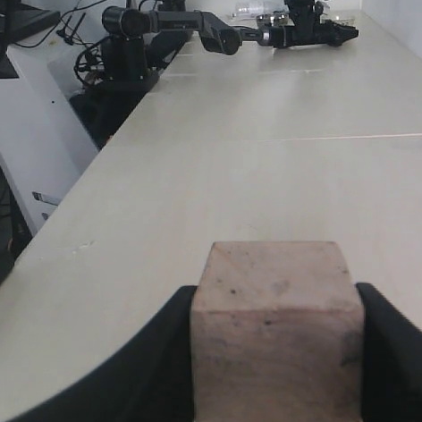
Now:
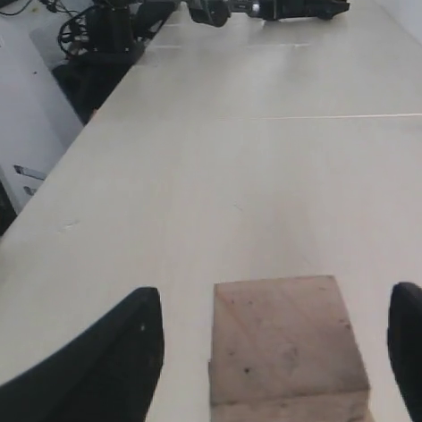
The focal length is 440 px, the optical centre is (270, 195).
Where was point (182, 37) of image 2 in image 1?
[195, 65]
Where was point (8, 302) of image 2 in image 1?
[21, 324]
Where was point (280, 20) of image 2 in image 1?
[290, 47]
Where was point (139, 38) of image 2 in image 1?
[154, 68]
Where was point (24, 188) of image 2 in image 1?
[42, 214]
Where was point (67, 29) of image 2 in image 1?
[83, 60]
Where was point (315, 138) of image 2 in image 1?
[327, 158]
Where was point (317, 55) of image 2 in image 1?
[328, 80]
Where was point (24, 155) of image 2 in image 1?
[43, 181]
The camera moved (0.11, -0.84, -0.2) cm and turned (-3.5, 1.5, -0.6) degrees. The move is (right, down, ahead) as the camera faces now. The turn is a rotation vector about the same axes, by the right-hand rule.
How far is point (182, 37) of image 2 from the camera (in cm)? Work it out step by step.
Match in image 1: (195, 65)
Lens distortion: small
Corrected for the turn = (195, 65) rotated by (3.5, -1.5, 0.6) degrees = (183, 34)
Parallax in y = 34 − 37 = -3 px, too small to triangulate
Estimated depth ≈ 117.3 cm
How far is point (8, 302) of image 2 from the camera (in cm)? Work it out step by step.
Match in image 1: (21, 324)
Lens distortion: small
Corrected for the turn = (21, 324) rotated by (3.5, -1.5, 0.6) degrees = (8, 294)
Parallax in y = 294 − 302 = -8 px, too small to triangulate
Estimated depth ≈ 42.6 cm
